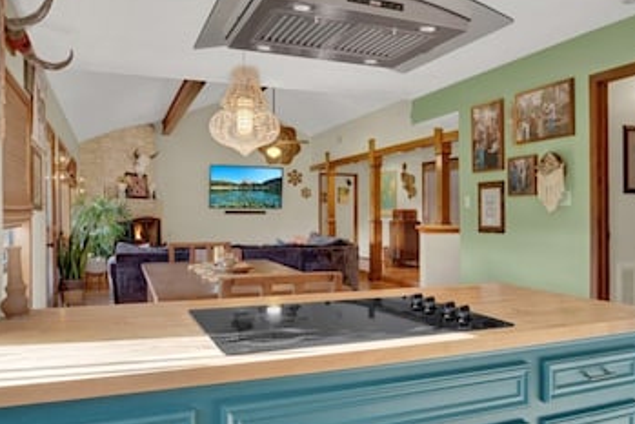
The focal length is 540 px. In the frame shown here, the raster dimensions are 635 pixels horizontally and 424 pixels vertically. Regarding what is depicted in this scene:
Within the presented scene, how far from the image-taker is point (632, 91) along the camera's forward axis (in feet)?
13.9

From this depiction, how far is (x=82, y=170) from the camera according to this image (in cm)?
994

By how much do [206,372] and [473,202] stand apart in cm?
444

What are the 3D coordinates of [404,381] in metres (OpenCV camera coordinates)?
(0.21, 0.40, 1.27)

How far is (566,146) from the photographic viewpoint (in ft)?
13.2

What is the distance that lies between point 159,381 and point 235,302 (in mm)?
754

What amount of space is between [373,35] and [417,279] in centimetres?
732

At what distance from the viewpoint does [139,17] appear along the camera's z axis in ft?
12.1

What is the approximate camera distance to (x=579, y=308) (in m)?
1.68

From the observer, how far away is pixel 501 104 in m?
4.72

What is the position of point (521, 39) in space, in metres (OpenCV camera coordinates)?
(1.54, -1.30, 4.04)

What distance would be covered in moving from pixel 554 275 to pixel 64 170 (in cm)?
573

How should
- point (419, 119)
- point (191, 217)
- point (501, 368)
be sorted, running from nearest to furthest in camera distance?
point (501, 368) < point (419, 119) < point (191, 217)

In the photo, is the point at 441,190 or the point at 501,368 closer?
the point at 501,368

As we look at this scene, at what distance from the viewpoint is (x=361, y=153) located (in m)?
8.87

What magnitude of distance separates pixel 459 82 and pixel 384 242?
6625 mm

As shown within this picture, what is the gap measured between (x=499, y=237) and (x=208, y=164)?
7.32 m

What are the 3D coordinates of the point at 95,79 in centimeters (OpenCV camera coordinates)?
(-253, -152, 638)

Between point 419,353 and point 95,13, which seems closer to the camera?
point 419,353

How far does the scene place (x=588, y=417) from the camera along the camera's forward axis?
146 cm

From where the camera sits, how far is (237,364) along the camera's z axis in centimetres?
112

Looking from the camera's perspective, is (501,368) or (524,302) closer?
(501,368)

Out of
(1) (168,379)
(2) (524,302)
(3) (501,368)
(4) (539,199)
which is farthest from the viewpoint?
(4) (539,199)
